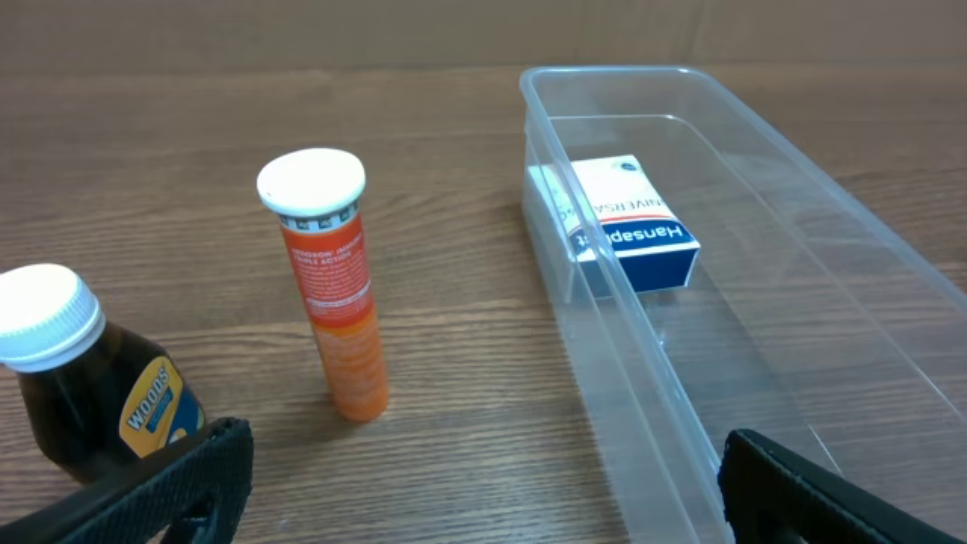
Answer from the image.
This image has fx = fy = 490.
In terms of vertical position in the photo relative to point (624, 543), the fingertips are further up.
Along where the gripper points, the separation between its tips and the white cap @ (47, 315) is 2.1 inches.
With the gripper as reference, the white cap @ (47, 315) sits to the left.
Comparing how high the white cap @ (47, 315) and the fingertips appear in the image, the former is higher.
